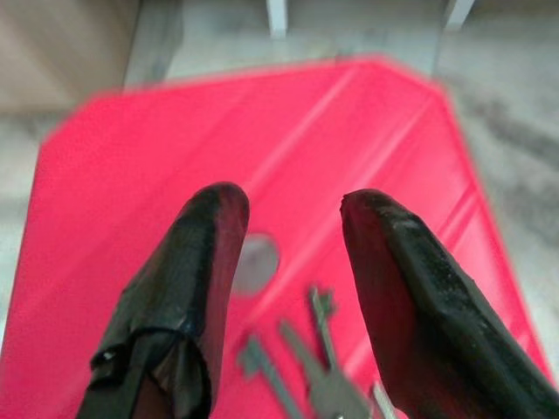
deeper object, the keys at pixel (320, 371) vs the spot at (108, 28)	spot at (108, 28)
farther item, the spot at (402, 235) vs the spot at (267, 377)	spot at (267, 377)
extra depth of the spot at (372, 156) over the spot at (238, 388) (centimetres)	4.6
the spot at (245, 27) camera depth (centimetres)	86.7
measured depth of the spot at (329, 102) (centimetres)	21.7
